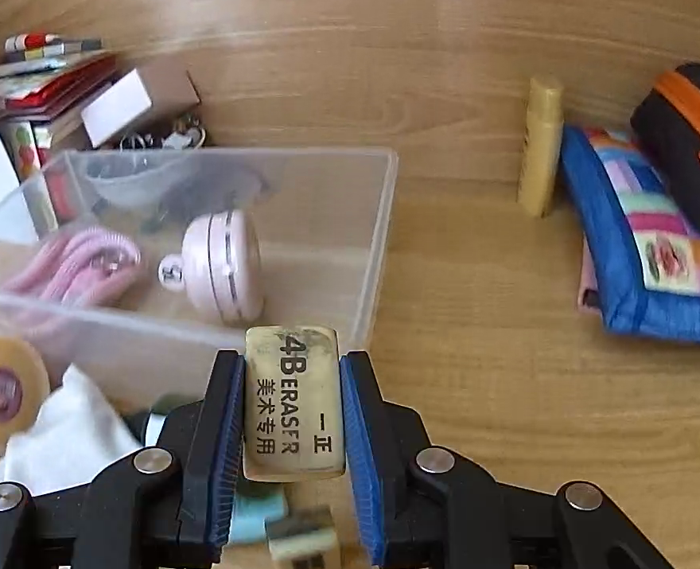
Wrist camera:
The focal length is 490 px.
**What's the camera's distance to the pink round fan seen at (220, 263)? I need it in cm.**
24.4 cm

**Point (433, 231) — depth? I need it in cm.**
35.0 cm

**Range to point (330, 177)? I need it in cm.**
30.2 cm

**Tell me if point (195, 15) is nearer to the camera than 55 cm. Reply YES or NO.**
YES

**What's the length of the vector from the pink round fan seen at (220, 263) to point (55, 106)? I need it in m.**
0.213 m

